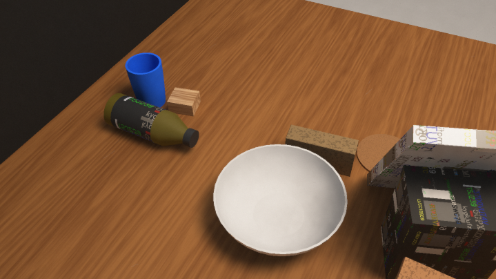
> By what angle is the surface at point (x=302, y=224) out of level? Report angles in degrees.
about 5°
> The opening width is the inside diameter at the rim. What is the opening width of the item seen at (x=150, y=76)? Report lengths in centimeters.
about 6 centimeters
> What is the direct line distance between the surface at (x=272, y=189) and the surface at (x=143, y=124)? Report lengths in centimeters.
about 23 centimeters
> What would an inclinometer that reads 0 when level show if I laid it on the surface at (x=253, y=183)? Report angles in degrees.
about 37°
